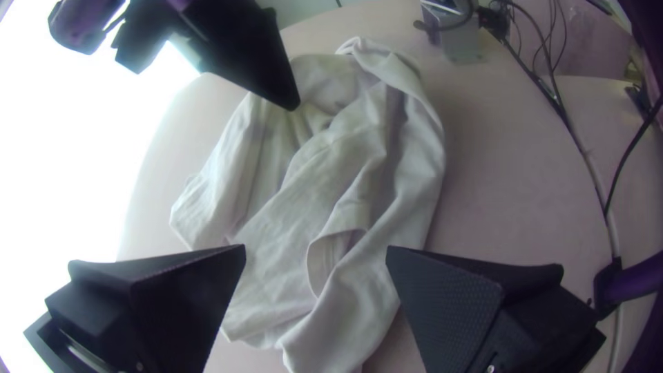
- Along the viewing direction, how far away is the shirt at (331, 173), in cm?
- Maybe 17.0 cm.
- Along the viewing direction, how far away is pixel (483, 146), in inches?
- Close to 6.9 in.
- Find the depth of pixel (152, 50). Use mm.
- Around 116 mm.
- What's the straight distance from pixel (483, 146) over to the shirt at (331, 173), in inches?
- Looks like 5.7 in.
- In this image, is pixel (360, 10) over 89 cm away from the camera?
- no
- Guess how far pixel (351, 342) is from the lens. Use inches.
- Pixel (351, 342) sits about 5.3 in away.
